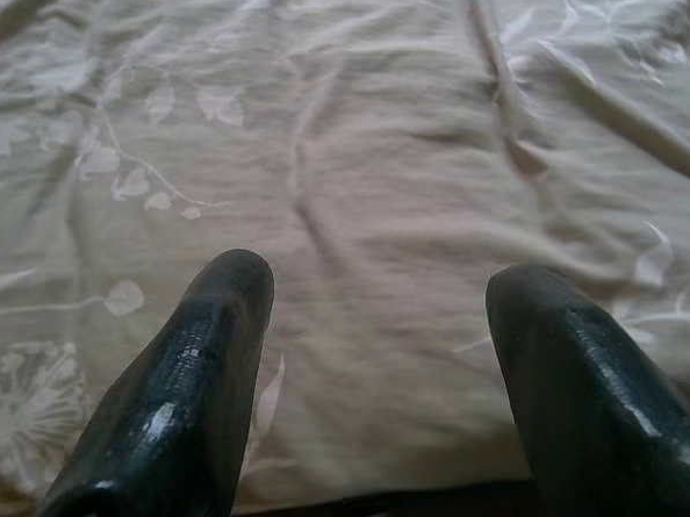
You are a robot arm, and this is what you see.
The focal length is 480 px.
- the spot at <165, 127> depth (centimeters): 31.1
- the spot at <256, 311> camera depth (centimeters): 8.9
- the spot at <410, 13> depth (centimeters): 35.8
